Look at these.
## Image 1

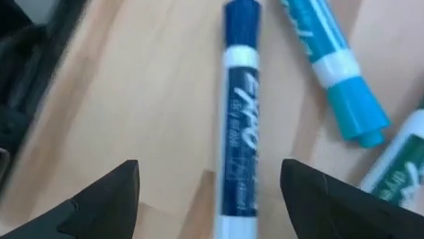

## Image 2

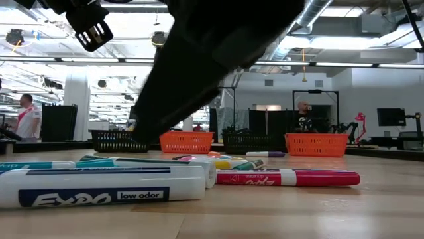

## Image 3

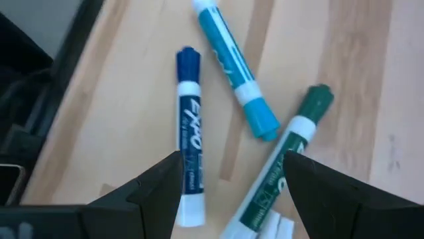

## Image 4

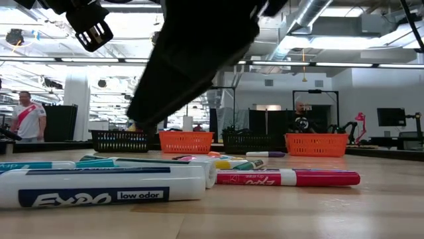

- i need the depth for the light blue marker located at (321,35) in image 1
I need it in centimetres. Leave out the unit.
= 13.8
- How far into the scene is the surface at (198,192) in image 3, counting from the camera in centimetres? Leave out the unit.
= 13.3
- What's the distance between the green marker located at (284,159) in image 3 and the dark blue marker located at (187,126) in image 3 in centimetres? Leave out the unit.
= 6.5
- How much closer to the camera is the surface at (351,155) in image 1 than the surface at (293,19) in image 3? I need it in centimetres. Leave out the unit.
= 2.9
